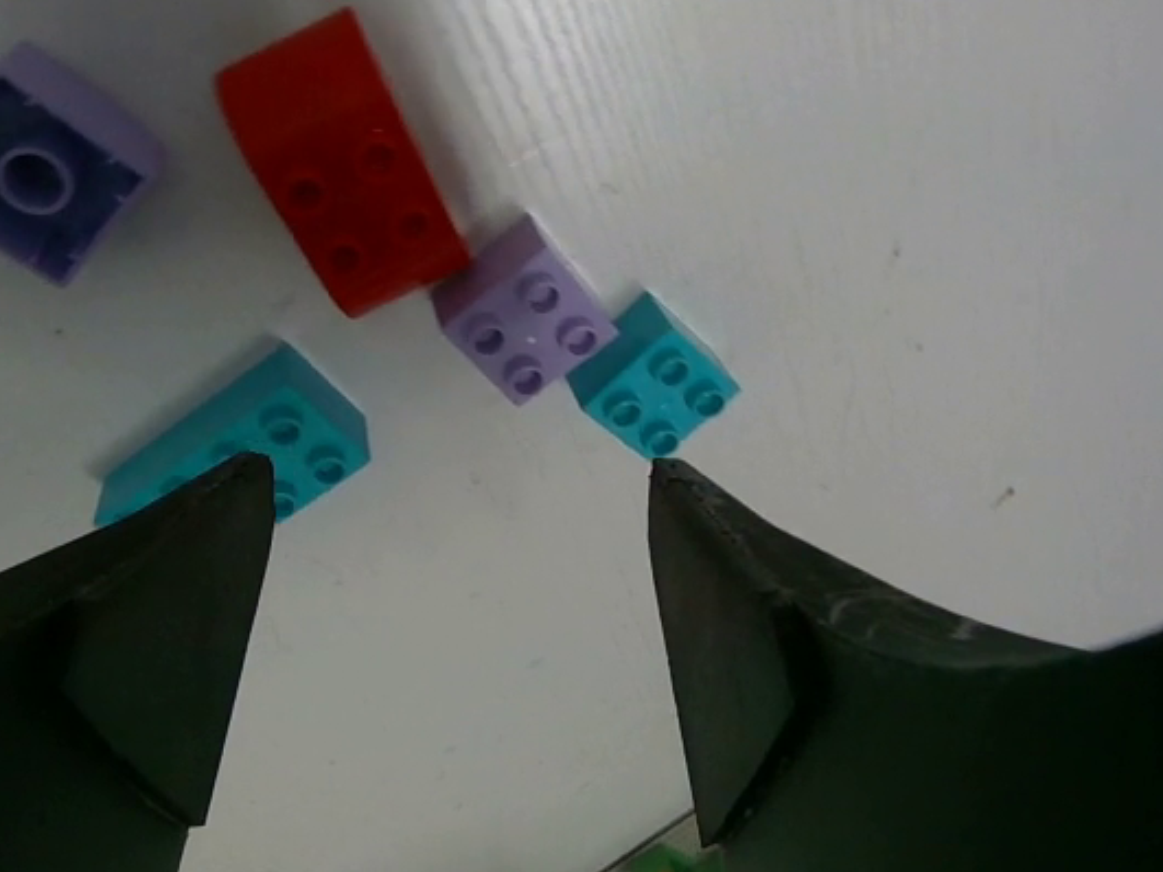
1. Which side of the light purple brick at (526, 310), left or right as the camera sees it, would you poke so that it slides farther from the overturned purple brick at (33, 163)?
left
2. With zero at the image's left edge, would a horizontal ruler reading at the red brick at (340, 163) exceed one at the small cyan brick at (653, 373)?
no
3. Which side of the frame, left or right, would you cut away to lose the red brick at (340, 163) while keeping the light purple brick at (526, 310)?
left
